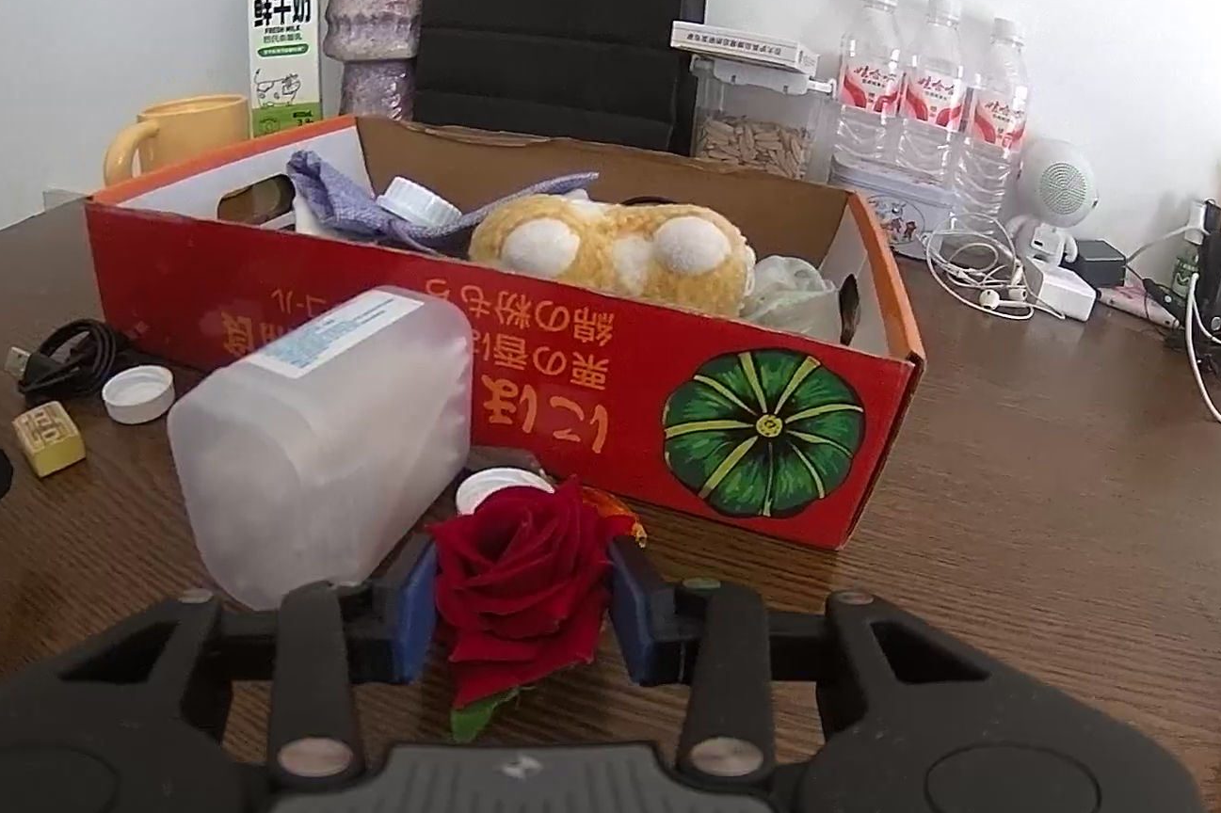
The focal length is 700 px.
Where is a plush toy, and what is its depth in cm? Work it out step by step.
Location: (687, 257)
Opposite edges: (486, 216), (751, 269)
Span in the image = sqrt((751 - 486)^2 + (269 - 216)^2) = 270 px
True span: about 9.3 cm
Depth = focal length * true span / span in the image = 700 * 9.3 / 270 = 24.1 cm
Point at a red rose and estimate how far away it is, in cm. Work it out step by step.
Location: (520, 593)
Opposite edges: (519, 487), (554, 670)
Span in the image = sqrt((554 - 519)^2 + (670 - 487)^2) = 186 px
True span: about 3.7 cm
Depth = focal length * true span / span in the image = 700 * 3.7 / 186 = 13.9 cm
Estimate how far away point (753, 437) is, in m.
0.20
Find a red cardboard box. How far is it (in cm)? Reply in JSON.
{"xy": [718, 419], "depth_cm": 19.8}
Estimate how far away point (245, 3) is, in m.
0.78
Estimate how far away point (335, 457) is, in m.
0.15
